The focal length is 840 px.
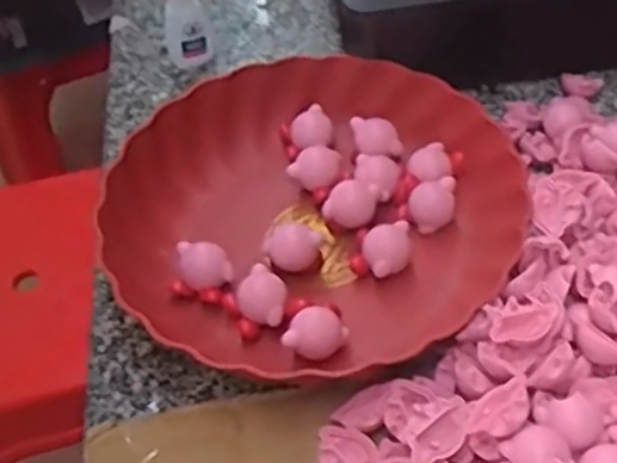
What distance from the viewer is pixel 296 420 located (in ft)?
1.440

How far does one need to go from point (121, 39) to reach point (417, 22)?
241 millimetres

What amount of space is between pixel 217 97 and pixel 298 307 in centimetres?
16.3

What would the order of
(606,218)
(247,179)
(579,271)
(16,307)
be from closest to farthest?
(579,271) → (606,218) → (247,179) → (16,307)

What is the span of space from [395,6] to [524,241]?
0.609 ft

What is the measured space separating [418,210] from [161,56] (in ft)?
0.819

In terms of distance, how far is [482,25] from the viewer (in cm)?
55.6

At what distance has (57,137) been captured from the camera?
1.397 metres

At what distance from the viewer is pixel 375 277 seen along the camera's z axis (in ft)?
1.634

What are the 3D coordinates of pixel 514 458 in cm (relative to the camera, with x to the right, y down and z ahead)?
(9.2, 10.1, 36.4)

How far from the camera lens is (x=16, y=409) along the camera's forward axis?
0.752 m

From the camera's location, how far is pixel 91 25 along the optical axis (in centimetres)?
102.1

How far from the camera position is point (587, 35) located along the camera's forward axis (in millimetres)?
609

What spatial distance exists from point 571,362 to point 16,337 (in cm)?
60.7

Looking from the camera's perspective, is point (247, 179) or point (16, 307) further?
point (16, 307)

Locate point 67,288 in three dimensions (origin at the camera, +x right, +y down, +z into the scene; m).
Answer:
(-0.236, 0.057, 0.857)

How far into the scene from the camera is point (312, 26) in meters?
0.678

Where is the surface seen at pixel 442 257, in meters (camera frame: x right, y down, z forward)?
(0.082, 0.016, 0.516)

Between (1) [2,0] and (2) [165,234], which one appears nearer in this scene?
(2) [165,234]

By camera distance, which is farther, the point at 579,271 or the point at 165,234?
the point at 165,234

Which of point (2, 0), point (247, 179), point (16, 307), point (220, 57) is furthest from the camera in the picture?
point (2, 0)

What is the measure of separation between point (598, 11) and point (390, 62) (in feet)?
0.527

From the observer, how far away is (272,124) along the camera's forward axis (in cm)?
56.9
